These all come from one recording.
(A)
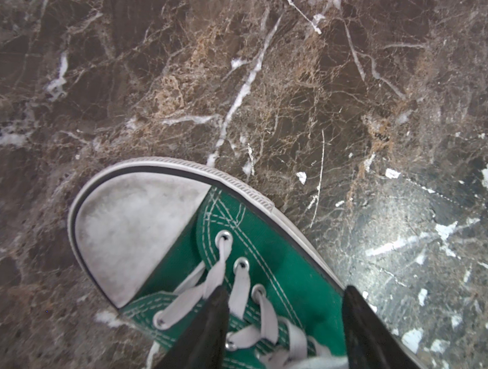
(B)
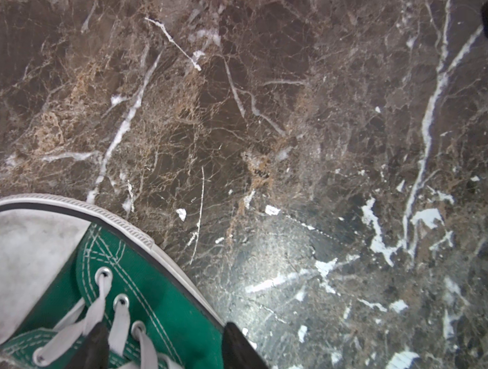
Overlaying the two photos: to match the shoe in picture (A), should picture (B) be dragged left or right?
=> Right.
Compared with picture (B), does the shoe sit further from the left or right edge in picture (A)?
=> Left.
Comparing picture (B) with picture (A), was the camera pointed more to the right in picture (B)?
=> Yes.
